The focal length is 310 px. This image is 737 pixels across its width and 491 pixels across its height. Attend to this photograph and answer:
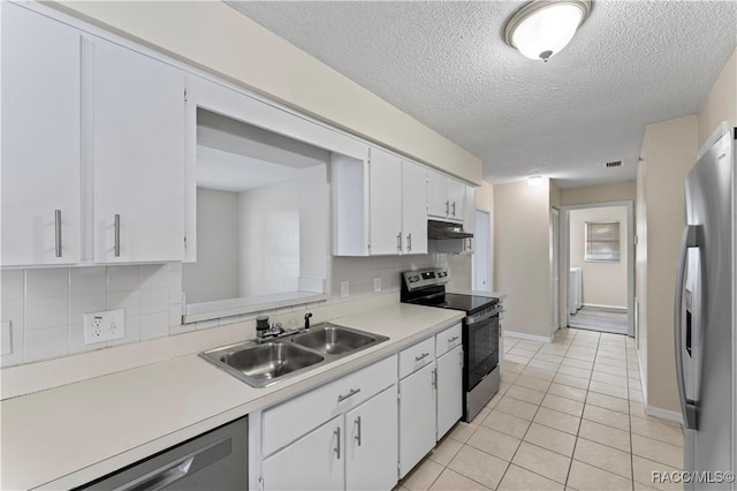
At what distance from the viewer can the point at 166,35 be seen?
1199mm

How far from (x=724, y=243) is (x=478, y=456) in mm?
1907

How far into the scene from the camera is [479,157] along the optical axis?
374 cm

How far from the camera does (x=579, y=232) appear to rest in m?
7.41

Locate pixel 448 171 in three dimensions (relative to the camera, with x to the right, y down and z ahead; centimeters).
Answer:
(81, -75, 312)

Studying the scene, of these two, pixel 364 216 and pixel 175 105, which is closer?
pixel 175 105

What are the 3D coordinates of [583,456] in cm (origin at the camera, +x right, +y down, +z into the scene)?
(150, 148, 217)

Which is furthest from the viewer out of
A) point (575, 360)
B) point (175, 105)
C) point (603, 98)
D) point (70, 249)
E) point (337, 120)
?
point (575, 360)

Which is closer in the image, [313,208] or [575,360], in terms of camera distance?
[313,208]

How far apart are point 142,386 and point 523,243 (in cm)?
501

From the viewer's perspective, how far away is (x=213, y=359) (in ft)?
4.84

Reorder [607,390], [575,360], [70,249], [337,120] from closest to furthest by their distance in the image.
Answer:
[70,249] → [337,120] → [607,390] → [575,360]

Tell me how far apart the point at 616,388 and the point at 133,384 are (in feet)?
13.5

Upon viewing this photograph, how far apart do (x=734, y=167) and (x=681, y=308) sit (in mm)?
699

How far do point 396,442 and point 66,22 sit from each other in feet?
7.63

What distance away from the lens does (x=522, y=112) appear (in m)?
2.51

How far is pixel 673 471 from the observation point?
2012mm

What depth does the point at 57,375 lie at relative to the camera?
3.81 ft

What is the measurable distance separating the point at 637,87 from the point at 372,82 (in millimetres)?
1802

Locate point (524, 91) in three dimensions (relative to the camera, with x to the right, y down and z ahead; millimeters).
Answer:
(1091, -1075, 2168)

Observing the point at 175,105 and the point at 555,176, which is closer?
the point at 175,105

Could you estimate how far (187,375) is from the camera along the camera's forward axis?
128 centimetres

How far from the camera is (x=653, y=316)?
271 centimetres
